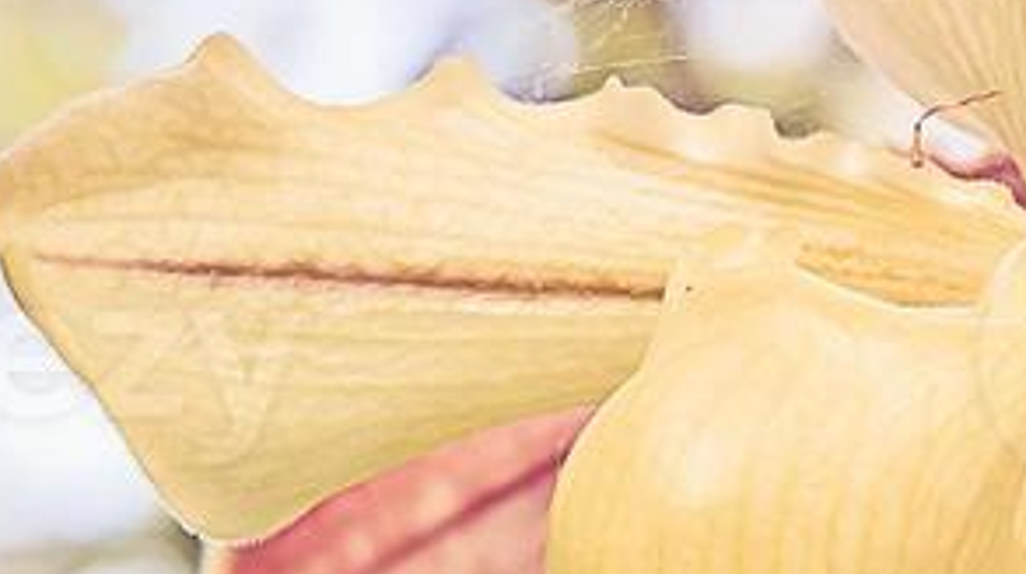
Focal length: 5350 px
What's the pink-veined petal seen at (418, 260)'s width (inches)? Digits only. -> 0.8
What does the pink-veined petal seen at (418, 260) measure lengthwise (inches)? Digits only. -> 2.2
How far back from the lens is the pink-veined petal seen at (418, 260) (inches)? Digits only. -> 11.5
